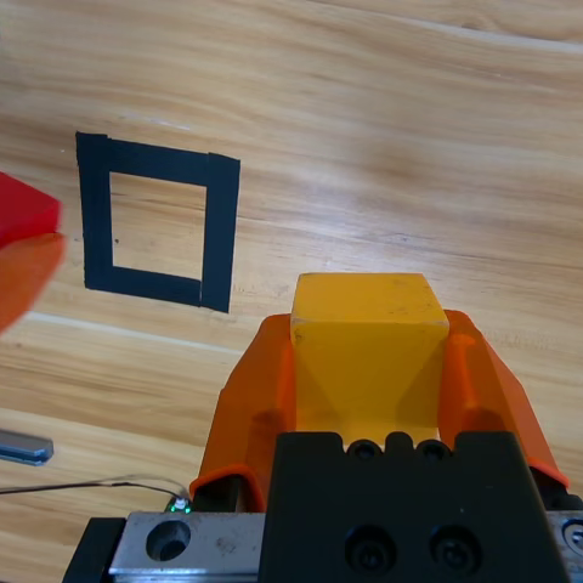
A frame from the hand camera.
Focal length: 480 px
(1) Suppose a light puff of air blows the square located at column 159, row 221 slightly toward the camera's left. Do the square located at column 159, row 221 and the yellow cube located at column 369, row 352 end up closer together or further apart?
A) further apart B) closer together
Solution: A
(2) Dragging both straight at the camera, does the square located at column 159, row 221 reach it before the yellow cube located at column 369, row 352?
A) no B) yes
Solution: A
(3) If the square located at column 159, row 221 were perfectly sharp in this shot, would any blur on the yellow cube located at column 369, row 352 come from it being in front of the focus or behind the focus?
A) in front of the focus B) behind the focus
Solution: A
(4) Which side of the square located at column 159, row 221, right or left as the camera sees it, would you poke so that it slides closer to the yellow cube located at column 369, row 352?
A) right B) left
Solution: B
